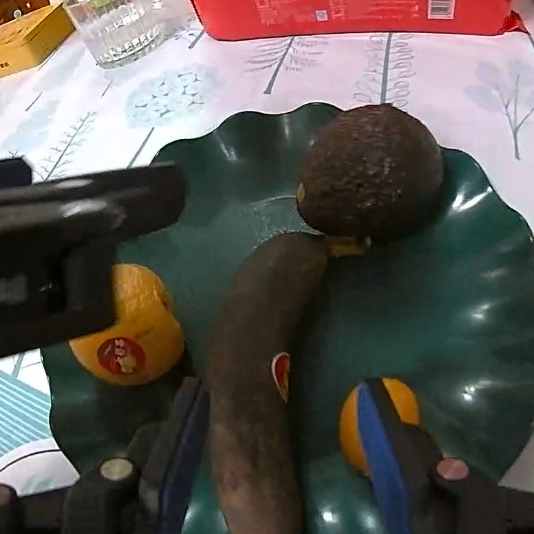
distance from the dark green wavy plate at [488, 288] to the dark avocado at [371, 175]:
7.4 centimeters
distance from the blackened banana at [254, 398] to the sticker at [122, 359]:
5.8 centimeters
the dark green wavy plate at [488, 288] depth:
17.5 centimeters
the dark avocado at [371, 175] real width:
6.3 centimeters
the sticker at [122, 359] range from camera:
16.1 centimeters
